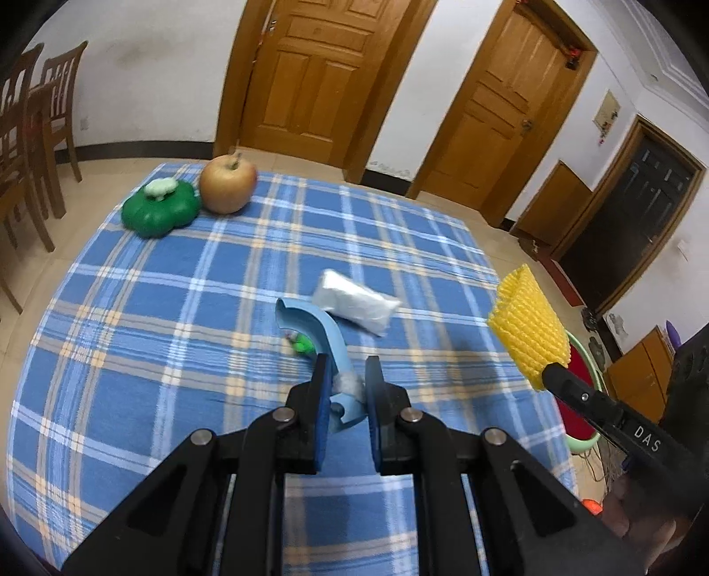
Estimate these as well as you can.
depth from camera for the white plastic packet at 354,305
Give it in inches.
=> ~8.6 in
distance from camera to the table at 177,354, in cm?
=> ~16.2 cm
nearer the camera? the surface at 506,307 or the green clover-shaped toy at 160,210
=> the surface at 506,307
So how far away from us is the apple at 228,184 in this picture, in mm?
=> ~247 mm
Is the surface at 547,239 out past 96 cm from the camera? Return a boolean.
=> true
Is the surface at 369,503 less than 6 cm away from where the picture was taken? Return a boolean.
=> false
